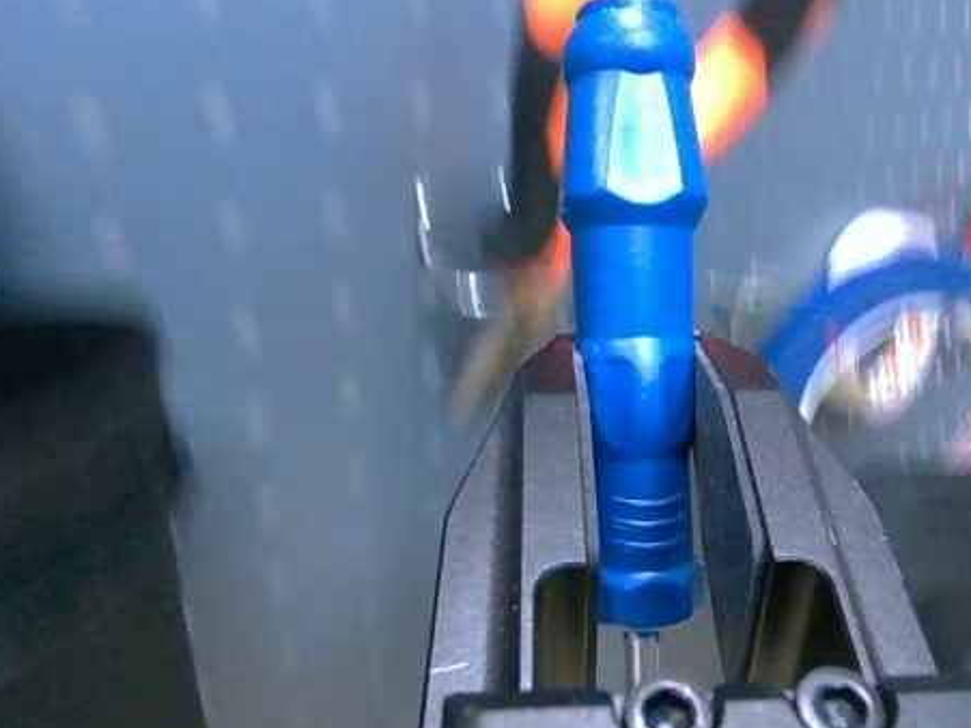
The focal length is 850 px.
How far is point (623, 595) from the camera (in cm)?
12.0
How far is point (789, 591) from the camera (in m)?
0.085
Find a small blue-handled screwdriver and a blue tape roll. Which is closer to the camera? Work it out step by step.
Small blue-handled screwdriver: at (634, 156), depth ≈ 11.8 cm
Blue tape roll: at (795, 343), depth ≈ 26.7 cm
Depths: 11.8 < 26.7
Closer: small blue-handled screwdriver
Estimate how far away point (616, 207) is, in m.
0.118
